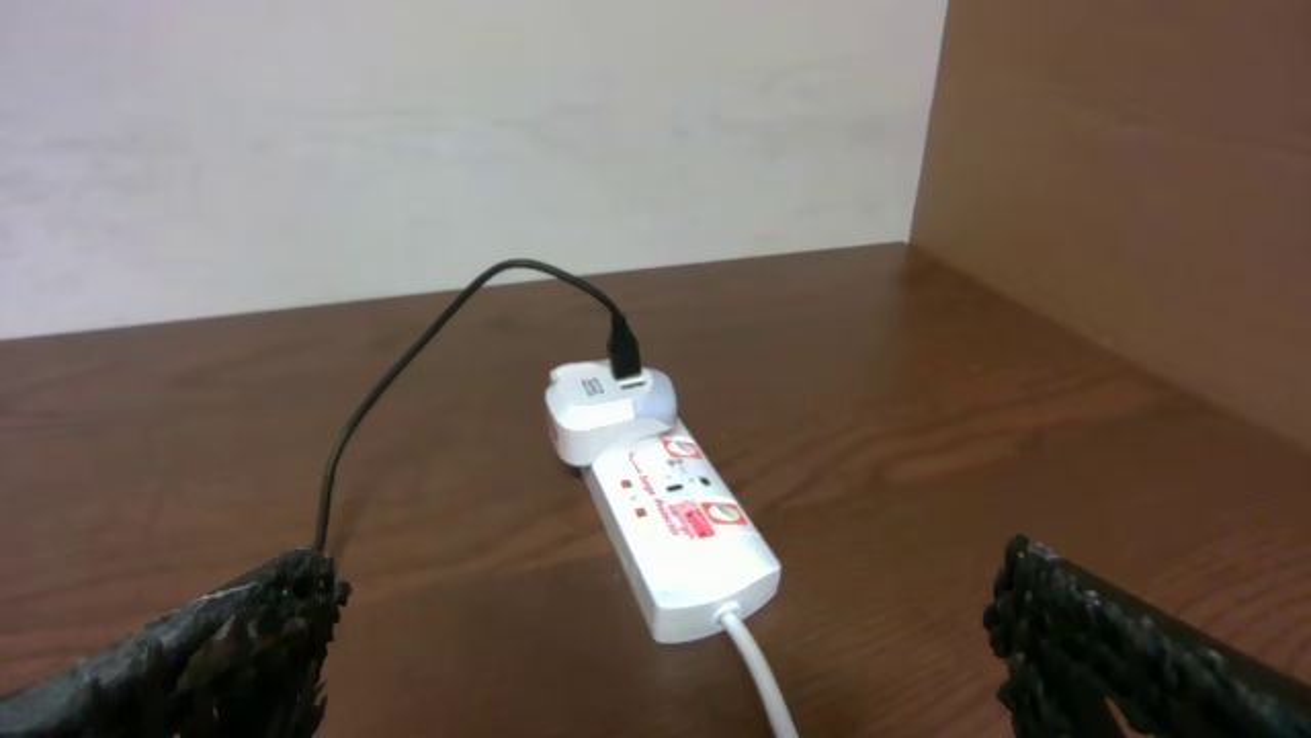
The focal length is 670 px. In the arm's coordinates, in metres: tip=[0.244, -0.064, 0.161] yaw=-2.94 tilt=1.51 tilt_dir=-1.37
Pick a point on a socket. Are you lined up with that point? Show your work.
Socket: at (666, 515)
Where the gripper would land if lowered straight down: below the picture
Error right in the picture ≈ 0.006 m
Error up in the picture ≈ 0.178 m
Picture right, in the arm's axes = (cos(yaw), sin(yaw)) = (cos(-2.94), sin(-2.94)) = (-0.980, -0.200)
Picture up, in the arm's axes = (-sin(yaw), cos(yaw)) = (0.200, -0.980)
Move = error right × picture right + error up × picture up = 0.006 × (-0.980, -0.200) + 0.178 × (0.200, -0.980) = (0.030, -0.176) m
Goal = tip + move = (0.244, -0.064) + (0.030, -0.176) = (0.274, -0.240) m
Distance to move = √(0.030² + (-0.176)²) = 0.179 m
Lined up (within 0.02 m)? 0.179 ≥ 0.02, so no
